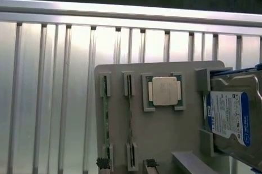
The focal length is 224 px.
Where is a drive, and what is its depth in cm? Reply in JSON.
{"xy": [236, 119], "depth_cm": 25.8}
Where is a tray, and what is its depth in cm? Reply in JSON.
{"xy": [162, 136], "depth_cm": 34.8}
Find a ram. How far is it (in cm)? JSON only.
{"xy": [129, 116], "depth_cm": 34.6}
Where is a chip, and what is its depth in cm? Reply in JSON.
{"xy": [164, 90], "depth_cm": 33.7}
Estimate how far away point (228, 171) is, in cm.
35.1
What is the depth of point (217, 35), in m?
0.365
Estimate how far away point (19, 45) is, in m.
0.354
